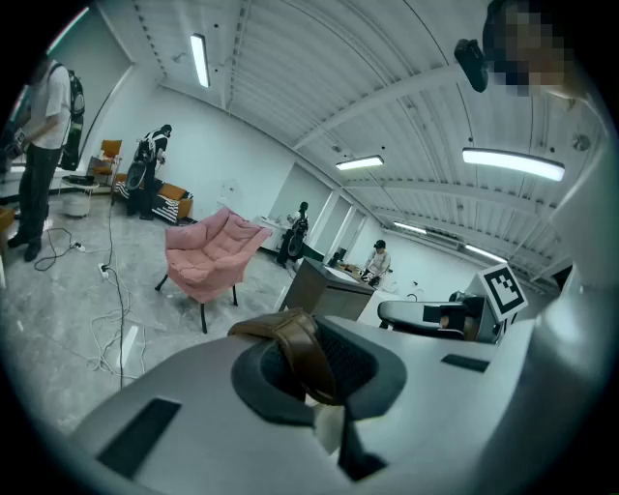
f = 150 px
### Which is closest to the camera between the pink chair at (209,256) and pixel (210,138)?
the pink chair at (209,256)

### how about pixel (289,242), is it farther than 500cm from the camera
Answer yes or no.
no

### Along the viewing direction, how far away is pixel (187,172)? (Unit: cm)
239cm

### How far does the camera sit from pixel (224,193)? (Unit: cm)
277cm

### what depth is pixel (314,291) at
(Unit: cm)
121cm

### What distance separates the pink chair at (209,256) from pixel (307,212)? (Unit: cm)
339cm

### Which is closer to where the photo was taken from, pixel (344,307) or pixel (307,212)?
pixel (344,307)

